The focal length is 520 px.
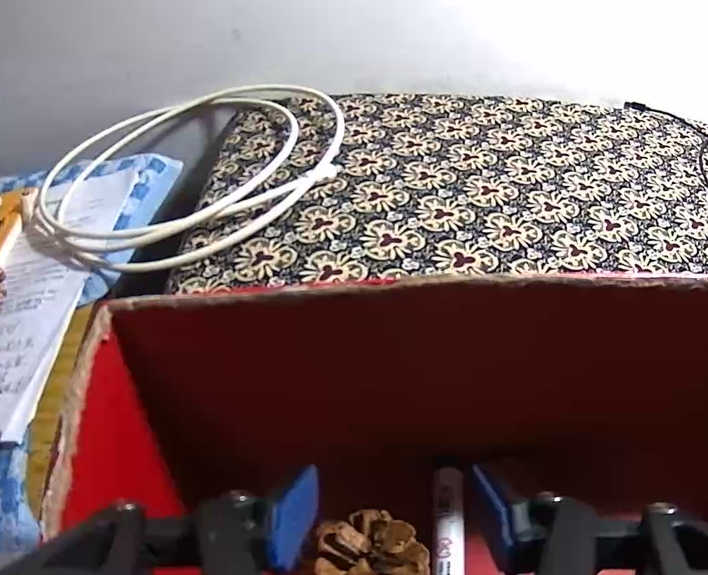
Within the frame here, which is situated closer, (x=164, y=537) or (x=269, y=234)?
(x=164, y=537)

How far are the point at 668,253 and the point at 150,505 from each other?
0.385m

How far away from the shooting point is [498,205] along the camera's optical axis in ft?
1.282

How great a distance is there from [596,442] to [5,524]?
338mm

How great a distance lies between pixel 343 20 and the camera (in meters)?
0.475

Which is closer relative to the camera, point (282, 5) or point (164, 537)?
point (164, 537)

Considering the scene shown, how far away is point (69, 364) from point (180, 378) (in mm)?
199

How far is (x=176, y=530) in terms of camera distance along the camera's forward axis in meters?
0.092

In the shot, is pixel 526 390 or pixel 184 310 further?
pixel 526 390

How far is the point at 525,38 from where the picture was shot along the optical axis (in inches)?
18.87

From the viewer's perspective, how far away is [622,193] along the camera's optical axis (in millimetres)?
403

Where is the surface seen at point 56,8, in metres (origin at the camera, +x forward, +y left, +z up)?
(0.432, 0.325, 0.308)

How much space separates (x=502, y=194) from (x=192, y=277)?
245 mm

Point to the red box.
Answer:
[457,371]

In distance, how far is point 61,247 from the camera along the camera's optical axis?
39.6cm

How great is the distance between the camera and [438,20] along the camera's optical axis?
47.2 cm

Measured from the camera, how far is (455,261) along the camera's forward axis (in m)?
0.350

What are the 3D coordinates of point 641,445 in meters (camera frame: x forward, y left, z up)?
(0.237, -0.153, -0.082)
